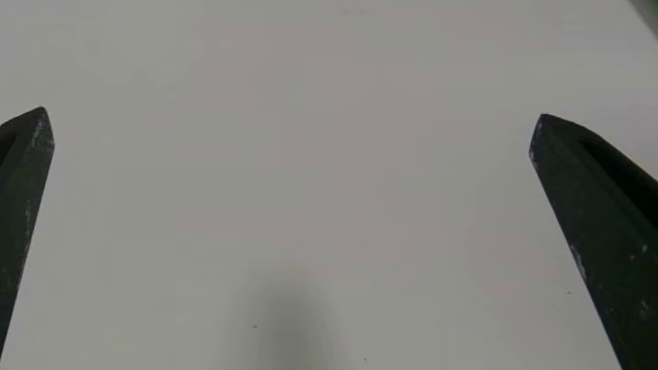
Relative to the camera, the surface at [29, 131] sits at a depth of 10 cm.
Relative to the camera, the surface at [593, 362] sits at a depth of 20 cm.
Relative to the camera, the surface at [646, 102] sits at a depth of 29 cm.
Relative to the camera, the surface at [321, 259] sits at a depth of 22 cm.
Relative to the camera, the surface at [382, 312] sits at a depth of 21 cm.
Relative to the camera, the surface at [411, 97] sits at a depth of 28 cm.
